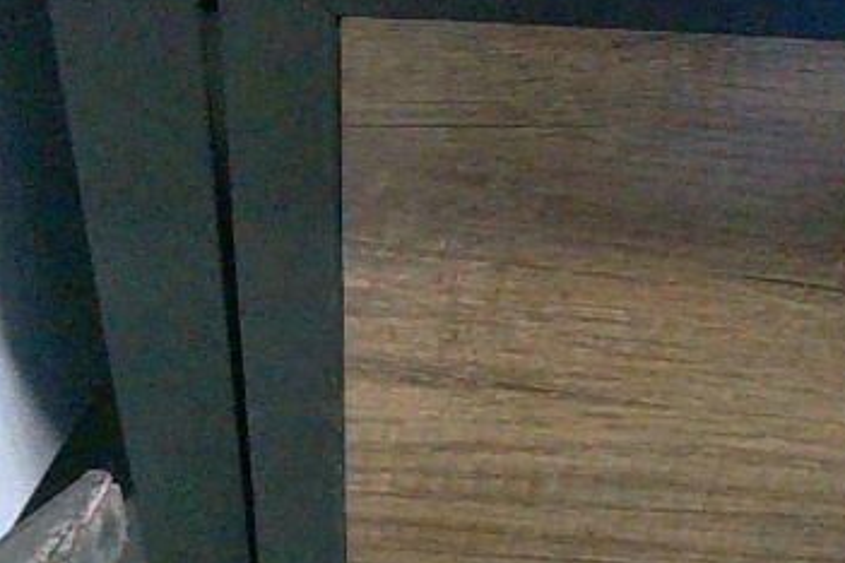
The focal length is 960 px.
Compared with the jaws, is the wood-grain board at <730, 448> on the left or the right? The wood-grain board at <730, 448>? right.
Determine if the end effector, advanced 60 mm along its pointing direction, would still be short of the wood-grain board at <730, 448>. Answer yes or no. yes
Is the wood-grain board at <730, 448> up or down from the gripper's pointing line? The gripper should go down.
